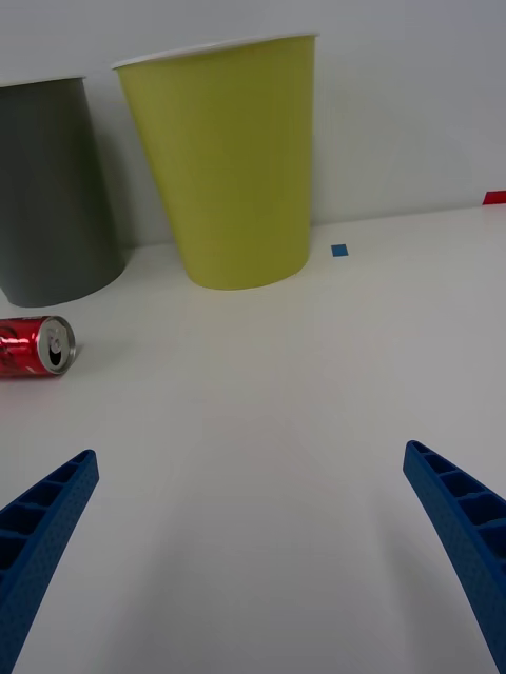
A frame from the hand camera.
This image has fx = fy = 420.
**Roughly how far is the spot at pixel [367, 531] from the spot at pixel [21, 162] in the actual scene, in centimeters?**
45 cm

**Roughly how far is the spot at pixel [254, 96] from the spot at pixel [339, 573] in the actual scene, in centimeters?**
36 cm

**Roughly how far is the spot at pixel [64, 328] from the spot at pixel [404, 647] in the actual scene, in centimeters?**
34 cm

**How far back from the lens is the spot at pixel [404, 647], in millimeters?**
172 mm

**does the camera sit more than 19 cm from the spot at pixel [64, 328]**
Yep

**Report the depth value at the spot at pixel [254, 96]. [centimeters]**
36 cm

